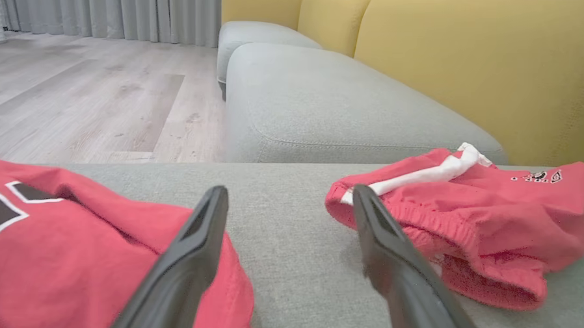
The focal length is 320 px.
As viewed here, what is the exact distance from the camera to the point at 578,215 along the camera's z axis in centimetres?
22.9

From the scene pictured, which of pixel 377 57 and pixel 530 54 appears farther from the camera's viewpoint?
pixel 377 57

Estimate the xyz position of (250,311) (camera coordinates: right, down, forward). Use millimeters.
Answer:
(-21, 76, 162)

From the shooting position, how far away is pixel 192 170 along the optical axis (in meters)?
0.341

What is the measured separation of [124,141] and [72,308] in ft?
3.822

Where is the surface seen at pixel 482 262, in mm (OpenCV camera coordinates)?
(119, 61, 196)

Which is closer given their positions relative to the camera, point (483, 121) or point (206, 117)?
point (483, 121)

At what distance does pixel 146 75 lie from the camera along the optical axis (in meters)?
2.033

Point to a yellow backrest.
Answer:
[523, 50]

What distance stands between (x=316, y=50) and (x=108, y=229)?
1.355 m

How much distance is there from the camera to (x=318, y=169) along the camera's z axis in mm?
378

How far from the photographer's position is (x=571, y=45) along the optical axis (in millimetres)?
598

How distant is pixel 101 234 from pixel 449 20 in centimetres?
105.6

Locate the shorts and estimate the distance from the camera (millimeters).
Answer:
[495, 215], 195 millimeters

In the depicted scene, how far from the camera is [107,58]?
2317 millimetres

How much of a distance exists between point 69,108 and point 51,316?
5.188 feet

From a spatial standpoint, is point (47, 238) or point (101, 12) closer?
point (47, 238)

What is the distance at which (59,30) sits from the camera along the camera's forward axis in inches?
117.27

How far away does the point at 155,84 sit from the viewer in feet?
6.143
